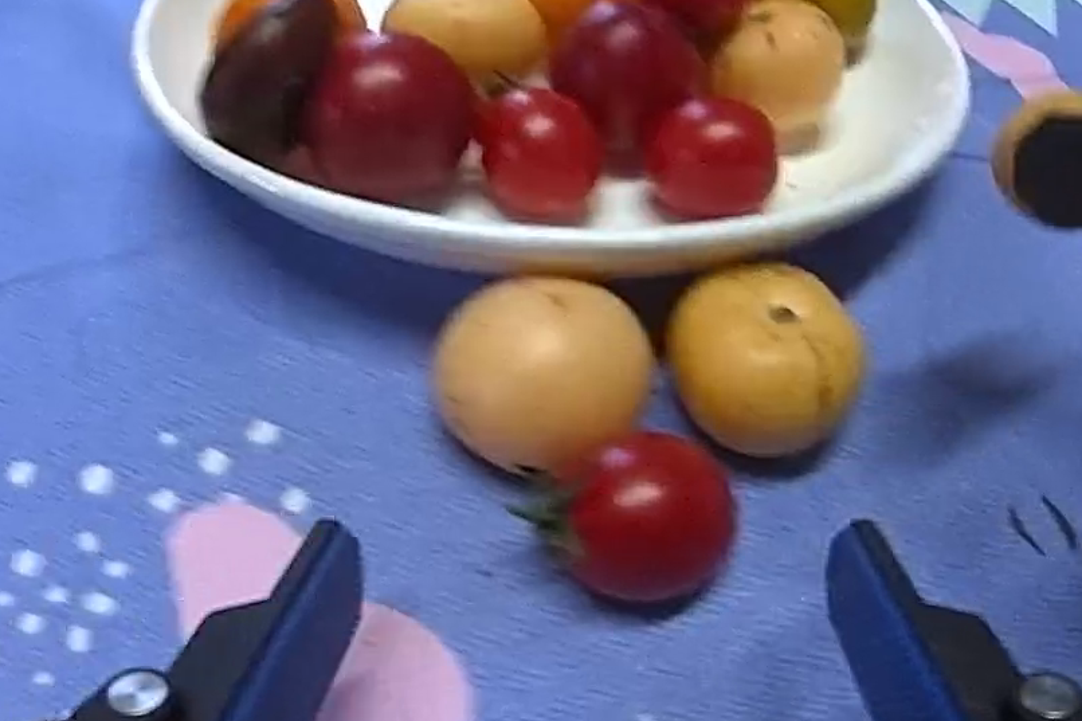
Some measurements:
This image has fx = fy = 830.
(1) If I'm looking into the lens and want the red tomato at <647, 514> moved next to the small brownish-yellow fruit at <1008, 153>, do I move it to my right or left?
Solution: left
(2) If the red tomato at <647, 514> stays put and the small brownish-yellow fruit at <1008, 153> is nudged sideways toward it, is the small brownish-yellow fruit at <1008, 153> nudged left or right?
Solution: left
(3) If the gripper ignored the item closer to the image's bottom edge, which of the small brownish-yellow fruit at <1008, 153> or the red tomato at <647, 514> would it pick?
Solution: the small brownish-yellow fruit
(4) Ranking the objects by how close they appear to the image's bottom edge, closest first, does the small brownish-yellow fruit at <1008, 153> rank above the red tomato at <647, 514>?
Solution: no
